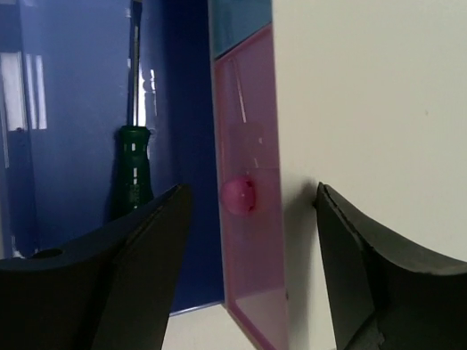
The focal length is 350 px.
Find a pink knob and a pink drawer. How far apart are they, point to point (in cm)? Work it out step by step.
Pink knob: pixel (238, 192), depth ≈ 16.6 cm
Pink drawer: pixel (246, 112), depth ≈ 16.3 cm
Offset across the image ≈ 3.8 cm
Depth offset = 16.6 - 16.3 = 0.3 cm
Straight-line distance = sqrt(offset across the image^2 + depth offset^2) = sqrt(3.8^2 + 0.3^2) = 3.8 cm
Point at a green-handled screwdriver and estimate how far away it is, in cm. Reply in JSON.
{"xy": [131, 190], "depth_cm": 23.8}
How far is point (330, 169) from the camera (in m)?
0.149
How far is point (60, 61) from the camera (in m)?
0.239
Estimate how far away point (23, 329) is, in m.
0.053
